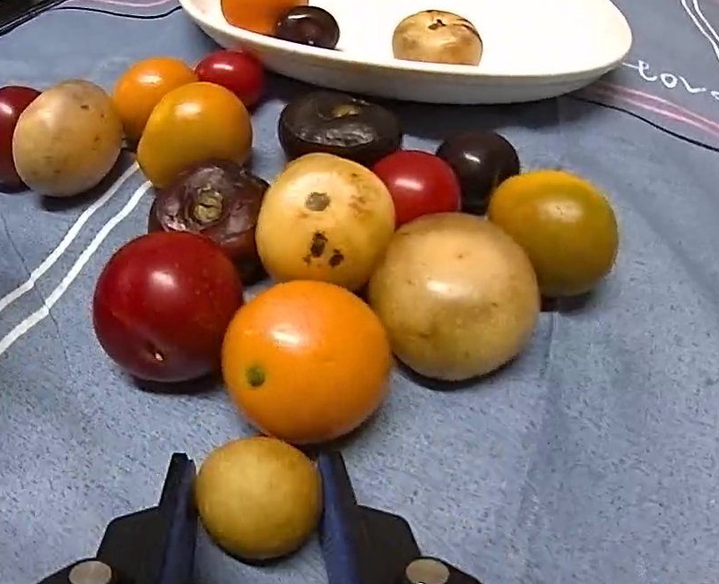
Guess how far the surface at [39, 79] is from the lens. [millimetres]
About 255 millimetres.
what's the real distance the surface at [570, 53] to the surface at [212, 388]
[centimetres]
About 26.3 centimetres.
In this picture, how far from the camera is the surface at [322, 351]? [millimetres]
About 113 millimetres.
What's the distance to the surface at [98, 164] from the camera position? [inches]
About 7.1 inches.
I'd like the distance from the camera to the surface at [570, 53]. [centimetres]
About 27.3 centimetres.
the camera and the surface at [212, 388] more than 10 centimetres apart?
Yep.
